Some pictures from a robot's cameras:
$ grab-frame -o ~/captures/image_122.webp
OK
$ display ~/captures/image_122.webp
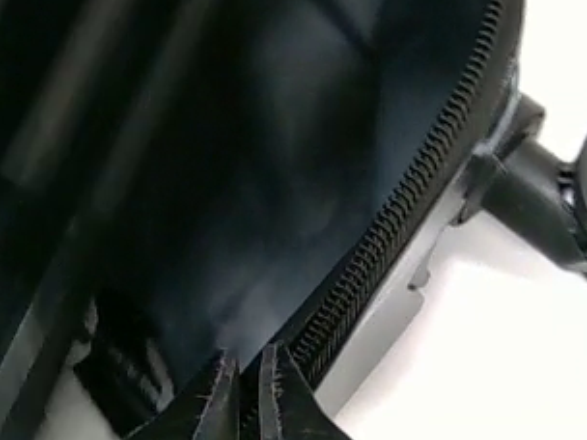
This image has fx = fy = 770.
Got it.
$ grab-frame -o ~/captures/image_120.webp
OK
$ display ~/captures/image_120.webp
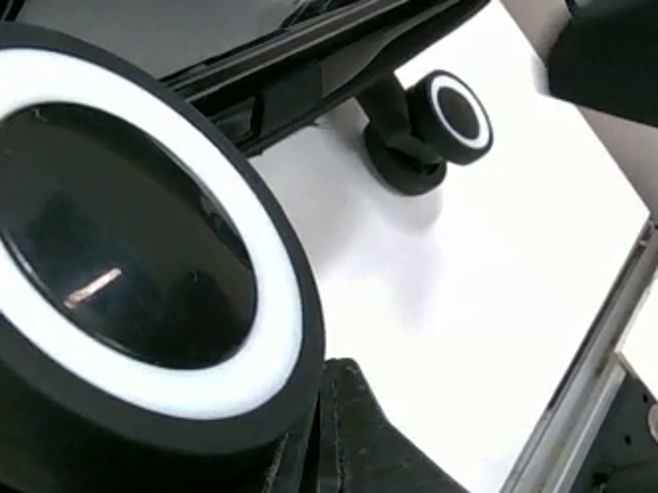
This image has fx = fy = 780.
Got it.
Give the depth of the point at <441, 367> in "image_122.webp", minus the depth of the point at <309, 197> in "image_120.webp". -159 mm
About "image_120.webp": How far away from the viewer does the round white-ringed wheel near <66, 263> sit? 75 mm
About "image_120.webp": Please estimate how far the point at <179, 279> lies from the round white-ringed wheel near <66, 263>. 13 mm
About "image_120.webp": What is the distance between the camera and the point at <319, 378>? 90 mm
